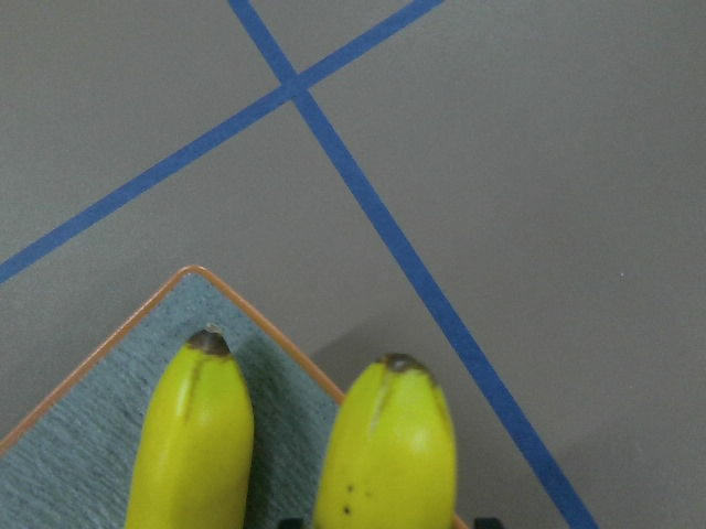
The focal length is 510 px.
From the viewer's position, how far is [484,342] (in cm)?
23.4

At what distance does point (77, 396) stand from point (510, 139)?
221 millimetres

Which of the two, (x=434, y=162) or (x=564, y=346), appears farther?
(x=434, y=162)

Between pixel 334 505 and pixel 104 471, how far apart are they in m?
0.10

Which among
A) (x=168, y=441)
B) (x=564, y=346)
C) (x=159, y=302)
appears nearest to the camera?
(x=168, y=441)

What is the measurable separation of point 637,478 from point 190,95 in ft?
0.94

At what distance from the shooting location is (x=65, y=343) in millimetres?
264

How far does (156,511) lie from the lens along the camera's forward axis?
0.16 m

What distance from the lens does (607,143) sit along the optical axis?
24.4 centimetres

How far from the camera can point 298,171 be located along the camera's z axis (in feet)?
0.87

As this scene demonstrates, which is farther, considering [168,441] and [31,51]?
[31,51]

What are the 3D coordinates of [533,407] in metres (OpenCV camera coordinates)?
(0.079, 0.062, 0.225)

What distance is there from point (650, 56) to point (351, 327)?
0.20 m

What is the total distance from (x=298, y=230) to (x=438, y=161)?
0.08 meters

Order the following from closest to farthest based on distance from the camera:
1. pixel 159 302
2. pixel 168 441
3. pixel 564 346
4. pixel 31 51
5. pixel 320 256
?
1. pixel 168 441
2. pixel 159 302
3. pixel 564 346
4. pixel 320 256
5. pixel 31 51

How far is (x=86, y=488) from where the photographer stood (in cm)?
19.5

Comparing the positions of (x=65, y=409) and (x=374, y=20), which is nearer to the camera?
(x=65, y=409)

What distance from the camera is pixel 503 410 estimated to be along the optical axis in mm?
227

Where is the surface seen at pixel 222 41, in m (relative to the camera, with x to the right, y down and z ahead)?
(-0.073, -0.126, 0.286)

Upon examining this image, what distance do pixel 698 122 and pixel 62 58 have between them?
13.52 inches

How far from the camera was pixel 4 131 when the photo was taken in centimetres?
29.6

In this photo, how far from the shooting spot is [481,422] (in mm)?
227

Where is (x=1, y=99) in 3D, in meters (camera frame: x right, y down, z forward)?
(-0.208, -0.099, 0.301)
